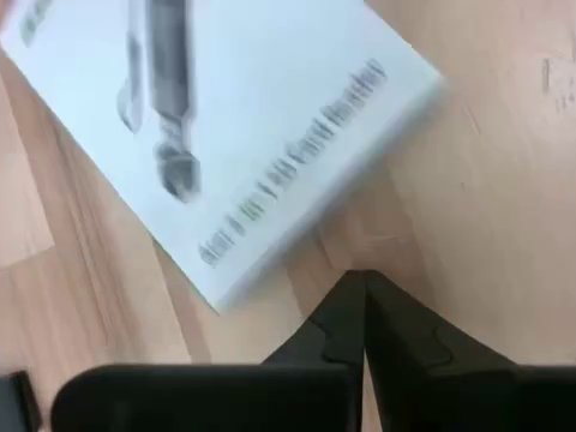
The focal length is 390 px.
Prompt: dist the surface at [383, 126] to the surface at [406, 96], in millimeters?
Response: 8 mm

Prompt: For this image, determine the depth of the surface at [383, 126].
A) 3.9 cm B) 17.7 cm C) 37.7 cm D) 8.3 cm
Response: D

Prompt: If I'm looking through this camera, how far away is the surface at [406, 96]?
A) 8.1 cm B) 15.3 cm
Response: A

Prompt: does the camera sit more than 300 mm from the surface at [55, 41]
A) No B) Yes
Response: A

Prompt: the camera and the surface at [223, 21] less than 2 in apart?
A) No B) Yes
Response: A

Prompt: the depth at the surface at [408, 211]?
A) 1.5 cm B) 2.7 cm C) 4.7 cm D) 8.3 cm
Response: D

